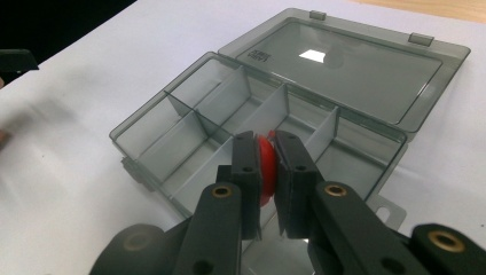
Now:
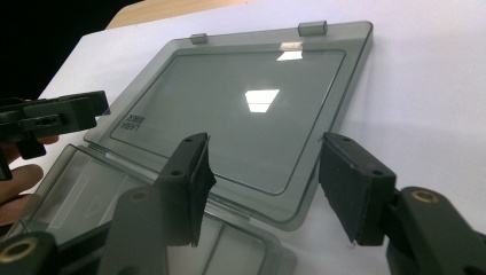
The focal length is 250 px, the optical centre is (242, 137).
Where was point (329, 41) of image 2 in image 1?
[430, 51]
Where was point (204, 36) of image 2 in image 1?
[324, 15]
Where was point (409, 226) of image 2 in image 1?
on the gripper
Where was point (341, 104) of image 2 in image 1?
[432, 92]
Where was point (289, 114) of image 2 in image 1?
[391, 88]
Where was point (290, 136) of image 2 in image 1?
[390, 101]
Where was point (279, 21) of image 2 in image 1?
[389, 25]
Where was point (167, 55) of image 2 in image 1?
[282, 17]
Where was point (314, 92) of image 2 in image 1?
[413, 80]
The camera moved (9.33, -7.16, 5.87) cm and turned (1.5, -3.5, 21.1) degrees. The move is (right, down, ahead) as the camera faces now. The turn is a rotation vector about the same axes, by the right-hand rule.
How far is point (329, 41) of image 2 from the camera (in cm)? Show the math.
Match in image 1: (430, 51)
Lens distortion: small
Corrected for the turn = (430, 51) rotated by (-1.5, 3.5, -21.1) degrees = (407, -12)
Shift in x = 407 − 329 = 78 px
Pixels from centre = 407 − 242 = 165 px
Depth = (focal length × move right − pixels from centre × move ahead) ÷ shift = (250 × 9.33 − 165 × 5.87) ÷ 78 = (2332.5 − 968.55) ÷ 78 = 1363.95 ÷ 78 = 17.5 cm
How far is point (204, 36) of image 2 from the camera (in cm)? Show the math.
Match in image 1: (324, 15)
Lens distortion: small
Corrected for the turn = (324, 15) rotated by (-1.5, 3.5, -21.1) degrees = (291, -3)
Shift in x = 291 − 204 = 87 px
Pixels from centre = 291 − 242 = 49 px
Depth = (focal length × move right − pixels from centre × move ahead) ÷ shift = (250 × 9.33 − 49 × 5.87) ÷ 87 = (2332.5 − 287.63) ÷ 87 = 2044.87 ÷ 87 = 23.5 cm
